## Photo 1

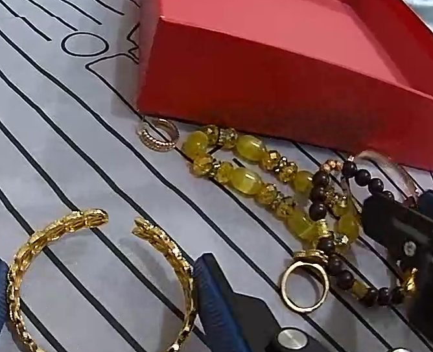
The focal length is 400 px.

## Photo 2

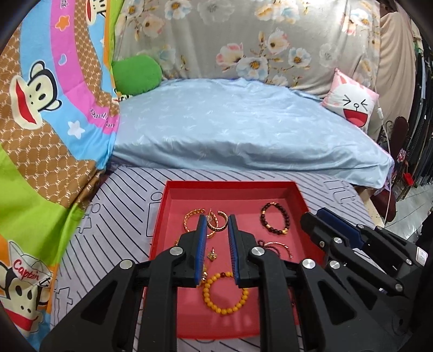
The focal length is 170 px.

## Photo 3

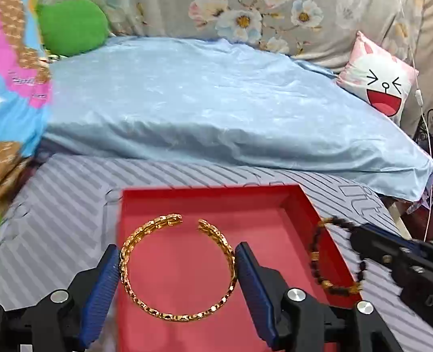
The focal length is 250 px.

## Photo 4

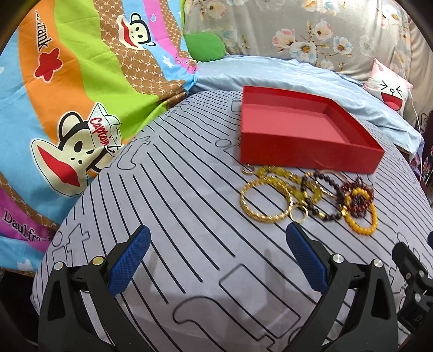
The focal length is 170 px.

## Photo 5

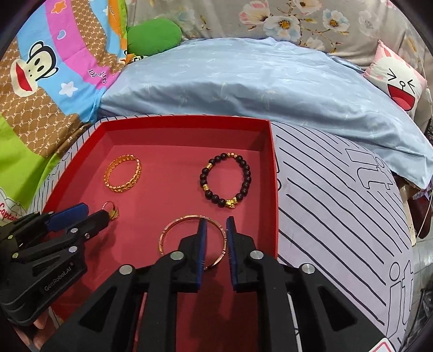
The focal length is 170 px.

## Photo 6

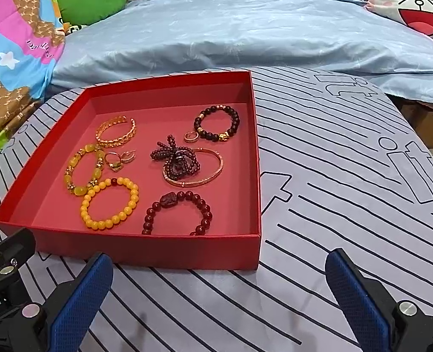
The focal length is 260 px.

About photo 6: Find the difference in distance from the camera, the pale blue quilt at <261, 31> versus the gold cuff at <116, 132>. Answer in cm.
Along the viewing axis, the pale blue quilt at <261, 31> lies beyond the gold cuff at <116, 132> by 18.4 cm.
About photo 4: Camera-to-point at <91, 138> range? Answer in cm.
The point at <91, 138> sits 26.5 cm from the camera.
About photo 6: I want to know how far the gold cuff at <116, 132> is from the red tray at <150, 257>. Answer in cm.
The gold cuff at <116, 132> and the red tray at <150, 257> are 21.0 cm apart.
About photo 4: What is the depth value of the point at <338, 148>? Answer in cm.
The estimated depth of the point at <338, 148> from the camera is 17.7 cm.
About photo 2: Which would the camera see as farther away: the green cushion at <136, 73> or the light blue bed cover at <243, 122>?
Of the pair the green cushion at <136, 73> and the light blue bed cover at <243, 122>, the one farther out is the green cushion.
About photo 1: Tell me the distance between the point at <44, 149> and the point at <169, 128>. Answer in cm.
From the point at <44, 149> to the point at <169, 128> it is 5.7 cm.
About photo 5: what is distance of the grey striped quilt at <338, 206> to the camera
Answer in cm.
Measured from the camera, the grey striped quilt at <338, 206> is 15.1 cm away.
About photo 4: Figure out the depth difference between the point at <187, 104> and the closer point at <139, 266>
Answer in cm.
Along the optical axis, the point at <187, 104> is offset behind the point at <139, 266> by 28.5 cm.
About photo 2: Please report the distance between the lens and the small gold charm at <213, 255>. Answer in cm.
The small gold charm at <213, 255> lies at roughly 23.1 cm from the camera.
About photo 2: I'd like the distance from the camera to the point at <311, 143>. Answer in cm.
From the lens, the point at <311, 143> is about 45.8 cm away.
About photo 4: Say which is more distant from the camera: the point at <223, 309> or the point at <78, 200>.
Looking at the point at <223, 309> and the point at <78, 200>, the one further back is the point at <78, 200>.
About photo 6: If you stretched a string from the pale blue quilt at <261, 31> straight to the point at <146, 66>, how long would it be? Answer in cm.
The pale blue quilt at <261, 31> and the point at <146, 66> are 26.3 cm apart.
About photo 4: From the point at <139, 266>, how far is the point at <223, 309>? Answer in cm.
Between the point at <139, 266> and the point at <223, 309>, the distance is 8.6 cm.
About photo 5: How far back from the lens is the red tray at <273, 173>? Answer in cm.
The z-distance from the camera to the red tray at <273, 173> is 13.6 cm.
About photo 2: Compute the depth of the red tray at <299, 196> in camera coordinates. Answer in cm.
The red tray at <299, 196> is at a depth of 27.4 cm.
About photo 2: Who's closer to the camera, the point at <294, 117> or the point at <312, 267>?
Looking at the point at <294, 117> and the point at <312, 267>, the camera sits closer to the point at <312, 267>.
